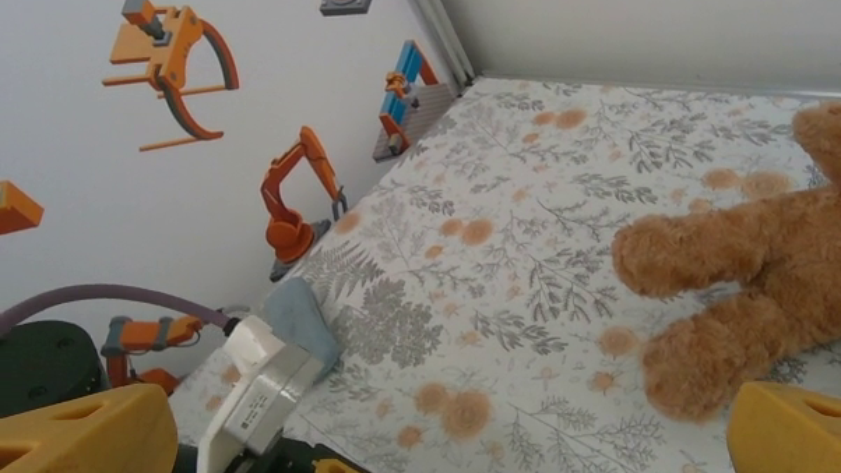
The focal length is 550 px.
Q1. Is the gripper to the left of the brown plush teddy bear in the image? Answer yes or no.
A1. yes

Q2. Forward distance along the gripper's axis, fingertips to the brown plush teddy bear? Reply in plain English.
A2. The approach-axis offset between the TCP and the brown plush teddy bear is 24.2 centimetres.

